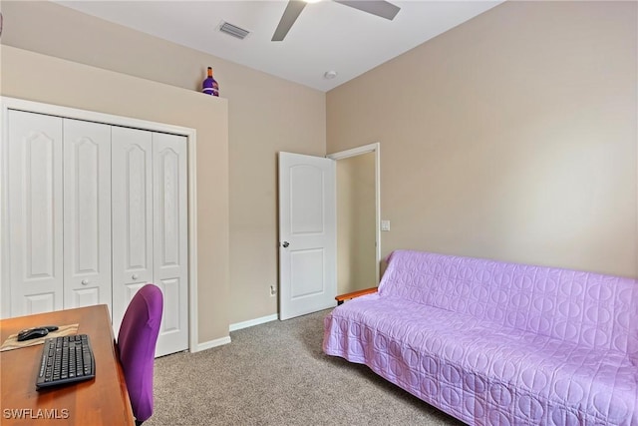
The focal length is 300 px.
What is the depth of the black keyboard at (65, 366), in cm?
99.5
